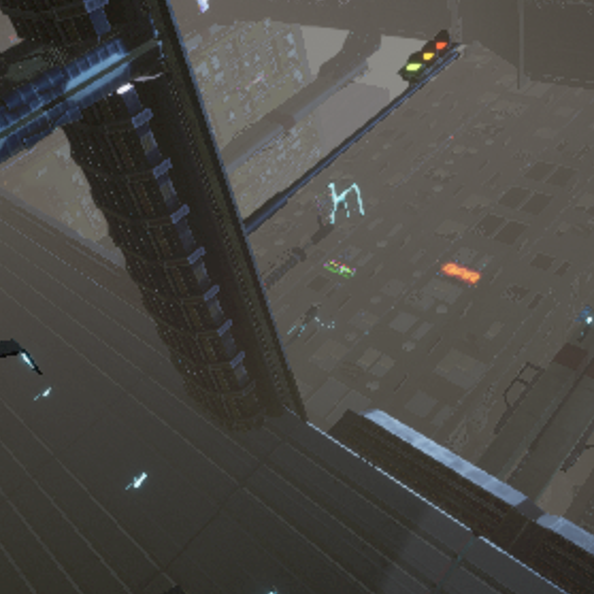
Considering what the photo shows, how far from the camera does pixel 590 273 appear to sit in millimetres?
41160

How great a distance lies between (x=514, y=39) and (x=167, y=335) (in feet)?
96.9

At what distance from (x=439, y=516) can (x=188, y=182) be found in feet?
35.9

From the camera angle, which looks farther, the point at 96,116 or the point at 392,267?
the point at 392,267

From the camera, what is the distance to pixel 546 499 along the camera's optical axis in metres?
51.6

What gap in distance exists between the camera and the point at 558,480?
52324 mm

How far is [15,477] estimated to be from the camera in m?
22.5

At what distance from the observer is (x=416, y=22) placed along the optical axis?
4546 cm

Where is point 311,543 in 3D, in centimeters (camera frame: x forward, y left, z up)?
(1915, -28, -648)

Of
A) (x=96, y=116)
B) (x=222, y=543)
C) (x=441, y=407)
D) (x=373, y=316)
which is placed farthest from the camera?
(x=373, y=316)

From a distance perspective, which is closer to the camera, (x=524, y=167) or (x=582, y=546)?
(x=582, y=546)

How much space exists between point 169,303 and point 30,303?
13196 millimetres

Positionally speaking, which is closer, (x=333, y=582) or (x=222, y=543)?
(x=333, y=582)

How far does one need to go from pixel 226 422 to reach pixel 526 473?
10233 mm

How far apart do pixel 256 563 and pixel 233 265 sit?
807 cm

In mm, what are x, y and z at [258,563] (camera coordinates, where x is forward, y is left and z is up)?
(19225, 1152, -7053)

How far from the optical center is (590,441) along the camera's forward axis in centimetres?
4618

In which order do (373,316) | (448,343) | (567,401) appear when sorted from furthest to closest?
1. (373,316)
2. (448,343)
3. (567,401)

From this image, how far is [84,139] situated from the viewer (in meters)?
15.1

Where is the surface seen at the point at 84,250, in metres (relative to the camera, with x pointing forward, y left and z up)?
(31.94, 10.36, 2.37)

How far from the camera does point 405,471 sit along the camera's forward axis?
67.9ft

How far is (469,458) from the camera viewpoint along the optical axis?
35834mm

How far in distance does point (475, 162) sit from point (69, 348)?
30.5 m
